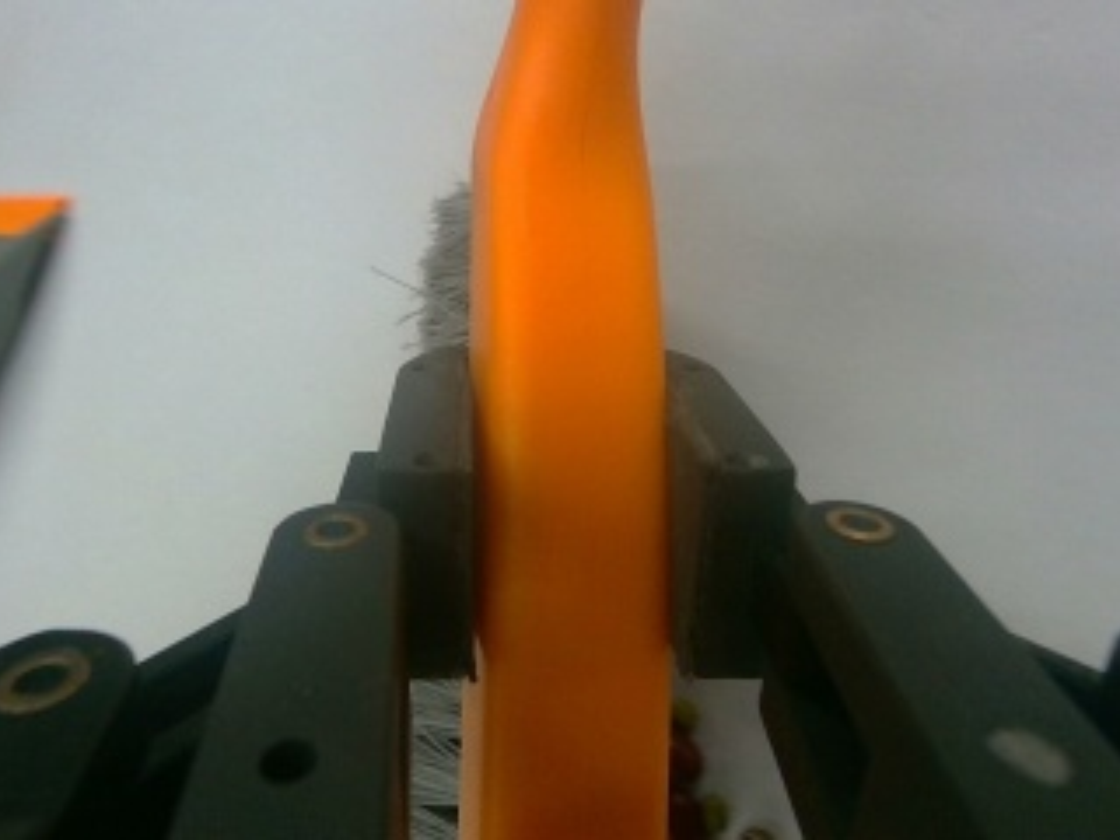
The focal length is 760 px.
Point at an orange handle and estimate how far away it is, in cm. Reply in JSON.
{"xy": [565, 708], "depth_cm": 8.3}
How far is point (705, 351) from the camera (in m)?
0.136
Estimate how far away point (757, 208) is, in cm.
13.8
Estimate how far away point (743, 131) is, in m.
0.142
